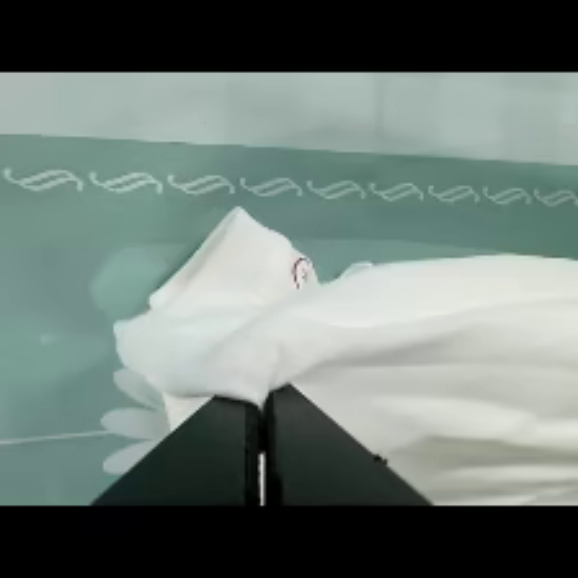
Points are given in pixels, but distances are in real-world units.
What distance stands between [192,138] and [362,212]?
0.309ft

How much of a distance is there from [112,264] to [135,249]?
0.041 ft

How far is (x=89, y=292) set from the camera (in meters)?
0.274

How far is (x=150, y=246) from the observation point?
28.2 cm

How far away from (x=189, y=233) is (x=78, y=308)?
2.37 inches

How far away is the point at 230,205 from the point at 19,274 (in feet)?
0.326

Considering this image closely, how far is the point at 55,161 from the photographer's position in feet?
0.874

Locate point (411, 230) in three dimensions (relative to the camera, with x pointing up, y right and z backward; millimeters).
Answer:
(36, 75, -328)

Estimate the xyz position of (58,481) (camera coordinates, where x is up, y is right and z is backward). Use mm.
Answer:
(-82, -95, -278)

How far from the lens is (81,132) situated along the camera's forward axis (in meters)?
0.269

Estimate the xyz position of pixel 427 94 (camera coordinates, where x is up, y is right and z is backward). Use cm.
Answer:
(10.7, 8.2, -32.2)

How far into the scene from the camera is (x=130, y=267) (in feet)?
0.917

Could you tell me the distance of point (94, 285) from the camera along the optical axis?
275 millimetres

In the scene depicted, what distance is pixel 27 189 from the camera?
26.3 cm

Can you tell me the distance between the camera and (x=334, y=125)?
30.8 centimetres

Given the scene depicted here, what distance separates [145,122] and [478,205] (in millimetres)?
184

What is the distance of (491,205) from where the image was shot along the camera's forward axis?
344 mm

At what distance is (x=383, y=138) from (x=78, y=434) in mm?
207
